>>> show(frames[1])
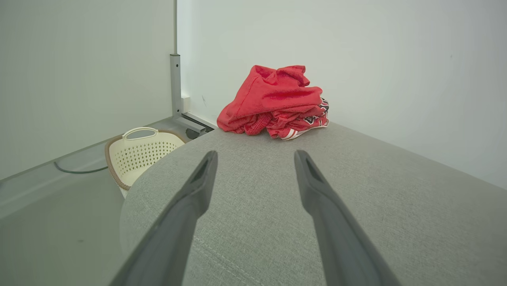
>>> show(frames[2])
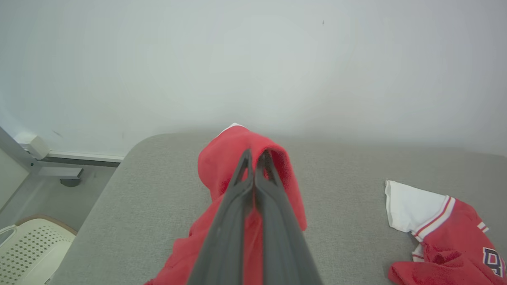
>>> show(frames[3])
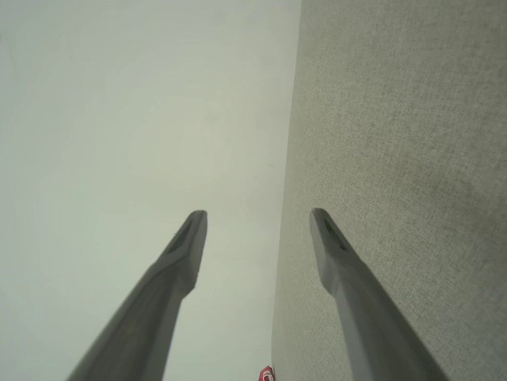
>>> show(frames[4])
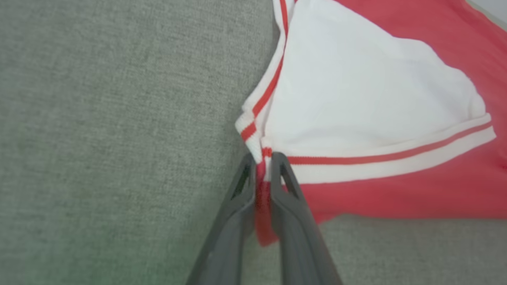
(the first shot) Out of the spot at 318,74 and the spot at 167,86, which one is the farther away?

spot at 167,86

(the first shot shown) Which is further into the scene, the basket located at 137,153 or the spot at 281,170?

basket located at 137,153

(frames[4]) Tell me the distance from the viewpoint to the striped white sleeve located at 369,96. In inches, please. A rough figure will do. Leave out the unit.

6

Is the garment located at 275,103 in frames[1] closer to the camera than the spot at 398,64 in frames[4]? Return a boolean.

false

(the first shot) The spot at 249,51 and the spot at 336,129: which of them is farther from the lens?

spot at 249,51

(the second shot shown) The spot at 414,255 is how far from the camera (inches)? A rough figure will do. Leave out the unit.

13

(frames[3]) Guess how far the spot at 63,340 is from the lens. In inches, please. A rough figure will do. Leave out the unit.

29

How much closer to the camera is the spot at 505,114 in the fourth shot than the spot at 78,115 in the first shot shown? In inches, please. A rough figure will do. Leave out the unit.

19

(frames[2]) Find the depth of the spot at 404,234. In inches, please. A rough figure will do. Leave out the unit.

14

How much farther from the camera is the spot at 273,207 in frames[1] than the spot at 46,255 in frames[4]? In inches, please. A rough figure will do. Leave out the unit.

7

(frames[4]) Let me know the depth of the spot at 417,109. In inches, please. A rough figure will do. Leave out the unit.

7

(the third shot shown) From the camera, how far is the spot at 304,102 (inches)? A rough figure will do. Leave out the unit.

13

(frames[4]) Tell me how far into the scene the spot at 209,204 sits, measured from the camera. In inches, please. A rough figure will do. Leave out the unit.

4

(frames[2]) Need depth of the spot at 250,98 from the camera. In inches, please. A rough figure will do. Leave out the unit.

24

